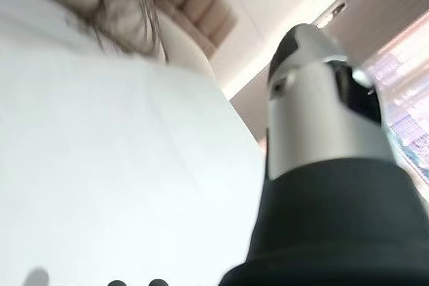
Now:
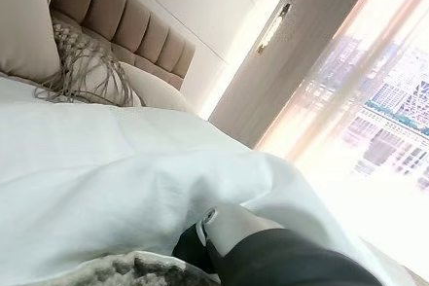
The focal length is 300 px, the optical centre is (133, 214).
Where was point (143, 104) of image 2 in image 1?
[167, 63]
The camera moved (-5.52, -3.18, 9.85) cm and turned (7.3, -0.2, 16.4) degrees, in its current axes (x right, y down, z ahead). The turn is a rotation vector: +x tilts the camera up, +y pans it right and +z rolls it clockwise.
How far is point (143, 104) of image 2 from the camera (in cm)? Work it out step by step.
Same point in image 1: (167, 63)
Lens distortion: small
With the camera's turn undone = (167, 63) rotated by (-7.3, 0.2, -16.4) degrees = (130, 104)
Disparity in x = 130 - 143 = -13 px
Pixels from centre = 130 - 133 = -3 px
Depth = (focal length × move right - pixels from centre × move ahead) / disparity = (300 × (-5.52) - (-3) × 9.85) / (-13) = (-1656 - (-29.55)) / (-13) = -1626.45 / (-13) = 125.1 cm
